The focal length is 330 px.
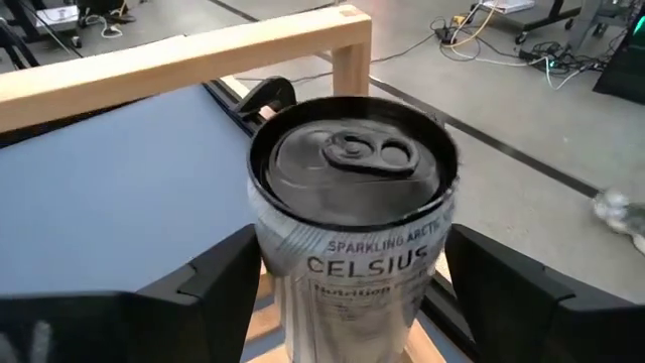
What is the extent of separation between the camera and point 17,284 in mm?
231

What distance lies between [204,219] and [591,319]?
0.845 ft

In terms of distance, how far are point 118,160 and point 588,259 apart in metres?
1.427

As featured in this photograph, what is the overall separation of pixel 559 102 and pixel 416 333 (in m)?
2.159

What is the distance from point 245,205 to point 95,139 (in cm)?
19.8

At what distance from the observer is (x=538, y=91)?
1928 mm

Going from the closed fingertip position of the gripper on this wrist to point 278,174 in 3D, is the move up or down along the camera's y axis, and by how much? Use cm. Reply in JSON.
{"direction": "up", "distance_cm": 2.1}

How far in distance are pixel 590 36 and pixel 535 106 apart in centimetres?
93.4

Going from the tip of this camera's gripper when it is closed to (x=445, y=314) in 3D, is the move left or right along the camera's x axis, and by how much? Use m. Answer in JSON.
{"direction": "right", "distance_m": 0.061}

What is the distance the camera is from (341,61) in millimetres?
136

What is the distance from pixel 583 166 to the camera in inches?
57.90

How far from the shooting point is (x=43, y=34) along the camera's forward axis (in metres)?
2.407

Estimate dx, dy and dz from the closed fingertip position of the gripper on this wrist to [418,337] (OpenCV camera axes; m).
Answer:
(0.042, 0.068, 0.073)

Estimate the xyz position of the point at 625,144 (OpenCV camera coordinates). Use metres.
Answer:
(1.454, -0.186, 1.572)

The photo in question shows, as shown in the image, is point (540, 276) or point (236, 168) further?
point (236, 168)

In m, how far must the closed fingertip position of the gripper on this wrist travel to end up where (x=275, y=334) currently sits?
0.125

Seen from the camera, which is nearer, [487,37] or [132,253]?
[132,253]

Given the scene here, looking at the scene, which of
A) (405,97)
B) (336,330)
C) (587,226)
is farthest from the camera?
(405,97)

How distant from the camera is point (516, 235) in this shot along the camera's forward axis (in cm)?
122.8

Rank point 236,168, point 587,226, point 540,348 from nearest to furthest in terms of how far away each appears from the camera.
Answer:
point 540,348 < point 236,168 < point 587,226

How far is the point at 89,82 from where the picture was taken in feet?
0.320

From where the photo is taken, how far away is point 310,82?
2.005 metres

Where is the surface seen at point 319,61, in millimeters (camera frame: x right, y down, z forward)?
(-37, -817, 2193)

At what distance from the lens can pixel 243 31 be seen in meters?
0.118

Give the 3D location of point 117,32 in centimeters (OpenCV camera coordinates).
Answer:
(-164.6, -118.8, 256.3)
